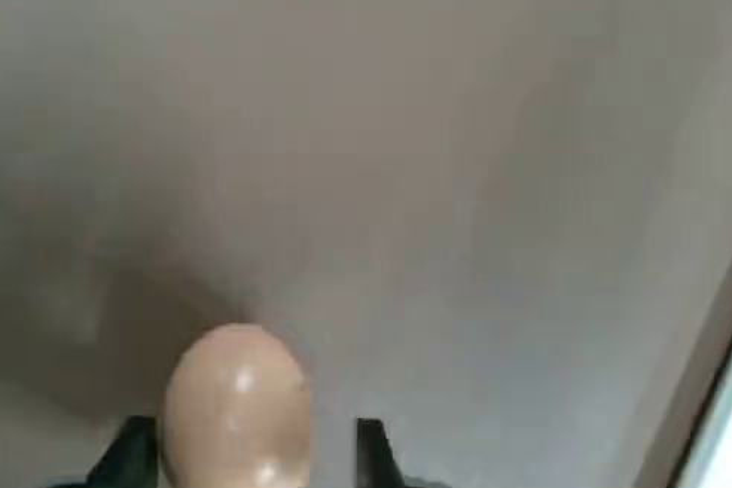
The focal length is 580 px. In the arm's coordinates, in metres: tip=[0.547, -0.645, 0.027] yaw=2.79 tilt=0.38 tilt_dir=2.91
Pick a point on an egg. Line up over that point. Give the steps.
Egg: at (237, 405)
Spot straight below the gripper: (257, 443)
Gap right in the image ≈ -0.010 m
Gap up in the image ≈ 0.018 m
Image right, in the arm's axes = (cos(yaw), sin(yaw)) = (cos(2.79), sin(2.79)) = (-0.939, 0.344)
Image up, in the arm's axes = (-sin(yaw), cos(yaw)) = (-0.344, -0.939)
Move = gap right × image right + gap up × image up = -0.010 × (-0.939, 0.344) + 0.018 × (-0.344, -0.939) = (0.003, -0.020) m
Target = tip + move = (0.547, -0.645) + (0.003, -0.020) = (0.550, -0.665) m
Length of the move = √(0.003² + (-0.020)²) = 0.02022 m
Lined up already (within 0.02 m)? 0.02022 ≥ 0.02, so no
